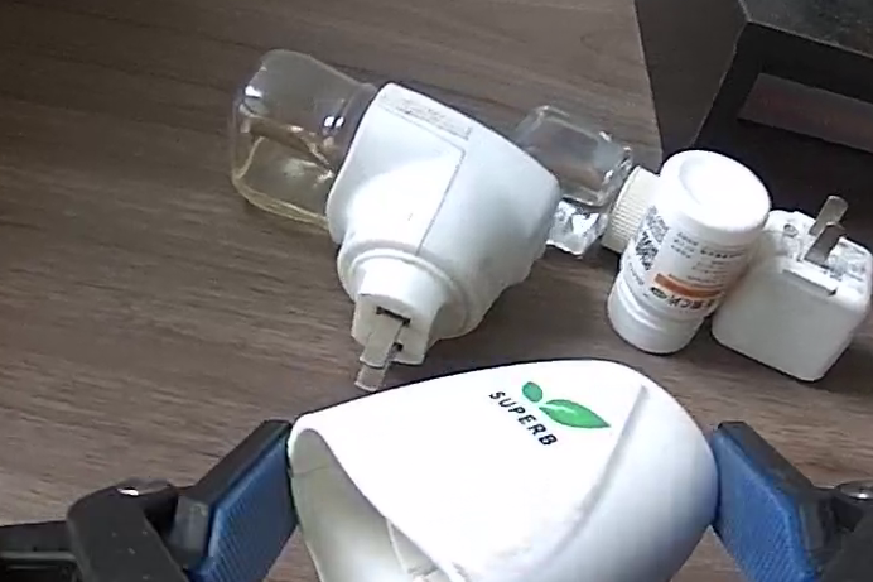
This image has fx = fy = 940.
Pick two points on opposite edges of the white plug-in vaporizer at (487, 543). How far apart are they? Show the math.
True size ≈ 5.8 cm
Edge pixels: (317, 576), (716, 500)
Size in pixels = sqrt((716 - 317)^2 + (576 - 500)^2) = 406 px
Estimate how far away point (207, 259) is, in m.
0.26
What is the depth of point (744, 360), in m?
0.29
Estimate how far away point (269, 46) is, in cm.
34.7
